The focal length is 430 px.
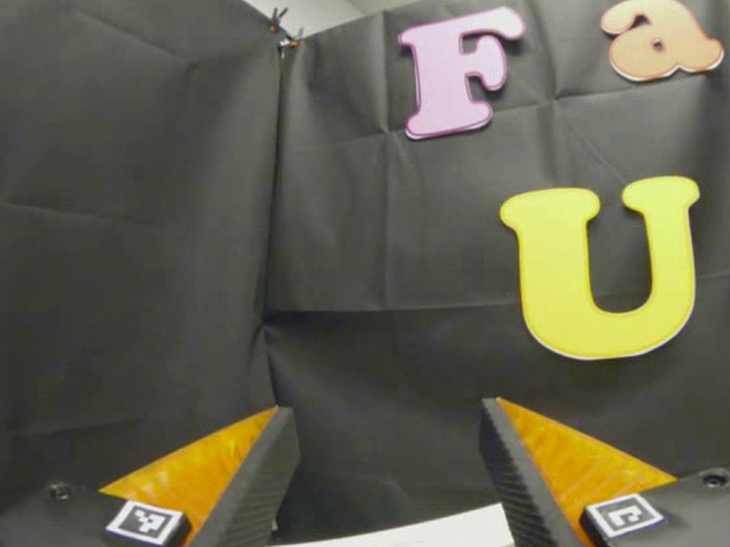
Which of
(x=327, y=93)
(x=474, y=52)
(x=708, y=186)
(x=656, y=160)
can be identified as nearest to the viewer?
(x=708, y=186)

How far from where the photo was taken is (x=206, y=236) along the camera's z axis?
0.831 metres

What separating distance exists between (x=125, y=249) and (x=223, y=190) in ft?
0.973

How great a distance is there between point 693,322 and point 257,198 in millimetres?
956

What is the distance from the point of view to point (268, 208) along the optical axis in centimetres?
101.1

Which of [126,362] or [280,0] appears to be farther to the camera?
[280,0]

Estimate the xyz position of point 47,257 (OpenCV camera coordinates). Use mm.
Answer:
(-496, -9, 525)

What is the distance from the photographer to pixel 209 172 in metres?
0.848

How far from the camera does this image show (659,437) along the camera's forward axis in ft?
1.739

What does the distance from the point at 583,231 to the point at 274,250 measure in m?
0.676

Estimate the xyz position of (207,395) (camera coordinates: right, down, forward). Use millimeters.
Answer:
(-317, 287, 787)

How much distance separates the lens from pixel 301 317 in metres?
0.912

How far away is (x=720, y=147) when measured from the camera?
0.508 metres

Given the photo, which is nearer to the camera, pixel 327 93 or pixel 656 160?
pixel 656 160

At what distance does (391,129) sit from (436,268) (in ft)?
1.221

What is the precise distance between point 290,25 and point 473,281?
1116 millimetres

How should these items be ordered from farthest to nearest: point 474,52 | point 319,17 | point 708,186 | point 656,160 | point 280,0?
point 319,17
point 280,0
point 474,52
point 656,160
point 708,186

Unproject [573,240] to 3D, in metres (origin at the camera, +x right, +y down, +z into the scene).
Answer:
(0.348, -0.055, 0.647)

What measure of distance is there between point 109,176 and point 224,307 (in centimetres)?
38.7

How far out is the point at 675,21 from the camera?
0.538 meters

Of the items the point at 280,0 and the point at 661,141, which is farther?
the point at 280,0

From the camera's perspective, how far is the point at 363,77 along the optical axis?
3.097ft

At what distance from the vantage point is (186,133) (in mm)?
787
